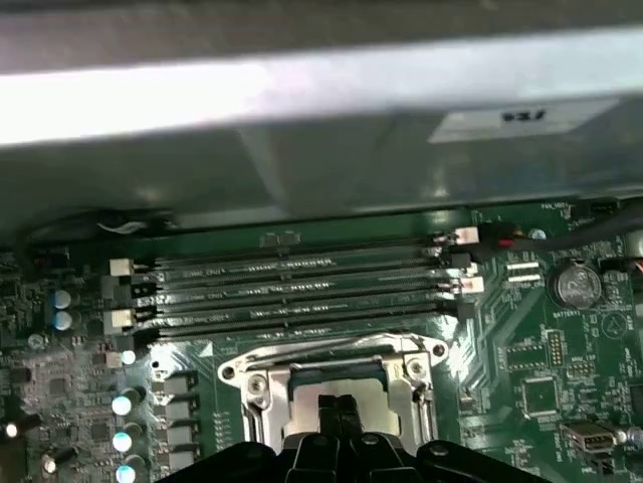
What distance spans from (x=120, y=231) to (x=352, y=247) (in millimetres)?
97

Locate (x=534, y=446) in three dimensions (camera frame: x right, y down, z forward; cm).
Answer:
(9.7, 9.0, 17.8)

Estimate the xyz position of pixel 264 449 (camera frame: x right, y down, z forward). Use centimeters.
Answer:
(-1.5, 5.4, 10.4)

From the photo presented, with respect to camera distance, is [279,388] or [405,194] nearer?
[405,194]

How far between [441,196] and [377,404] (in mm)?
91

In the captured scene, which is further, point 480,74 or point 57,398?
point 57,398

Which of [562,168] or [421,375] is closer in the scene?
[562,168]

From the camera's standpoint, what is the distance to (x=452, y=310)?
16.9 cm

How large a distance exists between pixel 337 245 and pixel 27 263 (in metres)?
0.124

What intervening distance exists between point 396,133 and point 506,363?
0.476 ft

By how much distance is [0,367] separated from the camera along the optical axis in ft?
0.564

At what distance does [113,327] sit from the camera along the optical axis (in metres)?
0.168

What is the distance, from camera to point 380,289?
17.8cm

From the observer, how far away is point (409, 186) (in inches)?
5.22

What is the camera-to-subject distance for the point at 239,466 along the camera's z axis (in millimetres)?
95

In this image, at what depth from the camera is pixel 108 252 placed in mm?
176

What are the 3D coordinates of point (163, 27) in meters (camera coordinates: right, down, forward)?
(-0.013, -0.018, 0.032)

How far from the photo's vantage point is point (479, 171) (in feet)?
0.387

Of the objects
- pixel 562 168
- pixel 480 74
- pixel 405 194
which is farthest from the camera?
pixel 405 194

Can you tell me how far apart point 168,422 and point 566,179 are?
0.610 ft

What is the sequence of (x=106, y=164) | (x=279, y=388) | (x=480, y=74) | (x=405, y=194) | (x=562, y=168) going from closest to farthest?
(x=480, y=74)
(x=106, y=164)
(x=562, y=168)
(x=405, y=194)
(x=279, y=388)

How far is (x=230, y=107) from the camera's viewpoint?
32mm
